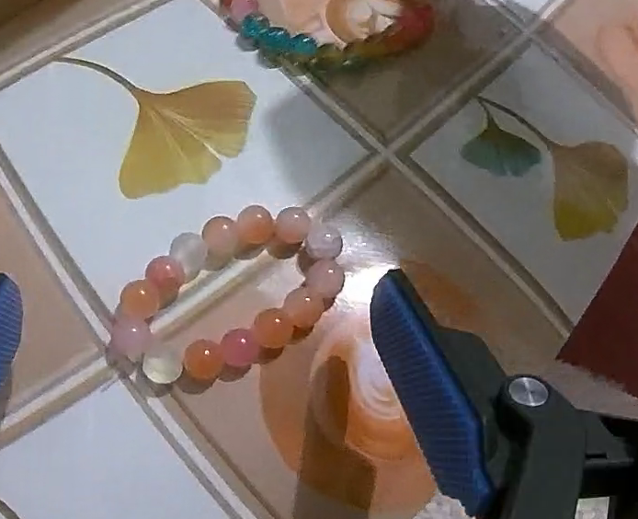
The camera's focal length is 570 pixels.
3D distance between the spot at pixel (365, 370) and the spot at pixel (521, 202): 8 cm
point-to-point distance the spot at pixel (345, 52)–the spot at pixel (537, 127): 8 cm
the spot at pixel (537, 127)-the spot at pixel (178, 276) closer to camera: The spot at pixel (178, 276)
